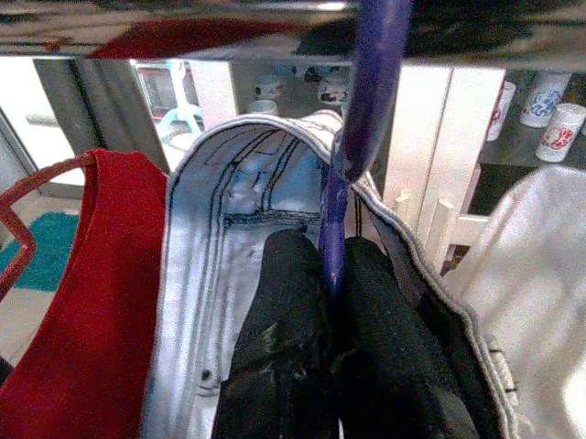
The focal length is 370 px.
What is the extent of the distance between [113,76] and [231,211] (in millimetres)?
797

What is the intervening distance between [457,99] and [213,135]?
455 millimetres

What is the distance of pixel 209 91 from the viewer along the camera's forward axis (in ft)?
1.843

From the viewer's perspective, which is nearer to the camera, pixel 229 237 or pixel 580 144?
pixel 229 237

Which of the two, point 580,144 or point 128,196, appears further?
point 580,144

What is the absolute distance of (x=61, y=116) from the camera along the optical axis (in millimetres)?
873

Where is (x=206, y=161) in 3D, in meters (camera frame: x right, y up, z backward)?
(-0.031, 0.019, -0.132)

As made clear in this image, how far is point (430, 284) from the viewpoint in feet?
0.283

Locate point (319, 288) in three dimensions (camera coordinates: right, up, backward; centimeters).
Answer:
(0.5, -1.4, -7.0)

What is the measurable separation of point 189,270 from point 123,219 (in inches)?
3.91

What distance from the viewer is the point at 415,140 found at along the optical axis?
0.537 m

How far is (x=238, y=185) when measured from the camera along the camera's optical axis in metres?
0.149

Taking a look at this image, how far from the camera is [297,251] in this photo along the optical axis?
79mm

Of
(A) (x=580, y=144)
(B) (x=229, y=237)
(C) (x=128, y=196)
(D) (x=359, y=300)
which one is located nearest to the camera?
(D) (x=359, y=300)

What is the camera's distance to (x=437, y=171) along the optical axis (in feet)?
1.833

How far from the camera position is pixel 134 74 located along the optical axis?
0.836 meters

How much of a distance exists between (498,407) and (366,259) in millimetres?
40

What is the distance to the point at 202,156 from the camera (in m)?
0.129

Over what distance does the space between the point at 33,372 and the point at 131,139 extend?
32.02 inches

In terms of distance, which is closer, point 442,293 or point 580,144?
point 442,293

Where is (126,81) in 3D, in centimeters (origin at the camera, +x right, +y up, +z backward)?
(-37.0, 29.6, -82.4)

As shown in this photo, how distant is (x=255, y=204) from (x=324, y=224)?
7.6cm

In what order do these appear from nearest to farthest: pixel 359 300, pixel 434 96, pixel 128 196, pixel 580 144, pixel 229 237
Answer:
pixel 359 300, pixel 229 237, pixel 128 196, pixel 434 96, pixel 580 144
